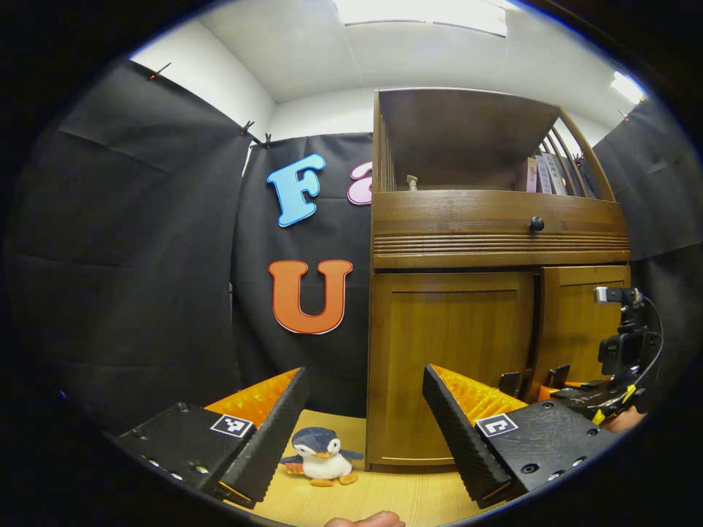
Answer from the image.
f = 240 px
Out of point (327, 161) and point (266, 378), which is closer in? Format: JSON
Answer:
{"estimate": "point (266, 378)"}
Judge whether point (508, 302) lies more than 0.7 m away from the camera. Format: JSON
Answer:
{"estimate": false}
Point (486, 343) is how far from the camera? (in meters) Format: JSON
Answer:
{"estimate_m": 0.302}
